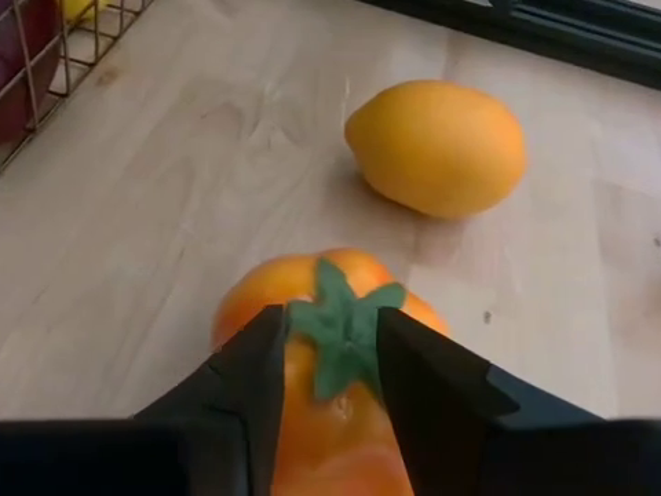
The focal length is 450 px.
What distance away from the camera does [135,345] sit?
16.1cm

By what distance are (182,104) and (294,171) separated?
75mm

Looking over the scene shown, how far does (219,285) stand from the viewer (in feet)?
0.596

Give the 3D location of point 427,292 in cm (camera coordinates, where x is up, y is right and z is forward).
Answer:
(-2.0, 4.2, 20.1)

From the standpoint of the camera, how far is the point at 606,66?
0.331 metres

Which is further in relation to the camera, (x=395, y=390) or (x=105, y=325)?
(x=105, y=325)

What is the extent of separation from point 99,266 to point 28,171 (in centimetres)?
6.5

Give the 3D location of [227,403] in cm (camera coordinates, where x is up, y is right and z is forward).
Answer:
(-2.2, -1.4, 6.1)

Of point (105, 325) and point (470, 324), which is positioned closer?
point (105, 325)

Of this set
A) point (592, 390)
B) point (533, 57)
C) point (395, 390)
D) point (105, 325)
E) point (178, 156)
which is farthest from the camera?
point (533, 57)

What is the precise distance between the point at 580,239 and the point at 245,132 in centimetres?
18.2

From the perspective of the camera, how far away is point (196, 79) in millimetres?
251

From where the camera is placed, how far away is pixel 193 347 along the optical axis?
0.541 feet

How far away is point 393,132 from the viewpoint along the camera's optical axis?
0.192 m

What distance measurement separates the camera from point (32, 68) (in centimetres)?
17.8

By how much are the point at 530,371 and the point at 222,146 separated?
176 millimetres

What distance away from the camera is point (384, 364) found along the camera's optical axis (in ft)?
0.322

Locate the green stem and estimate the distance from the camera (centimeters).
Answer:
(339, 331), 11.1 centimeters
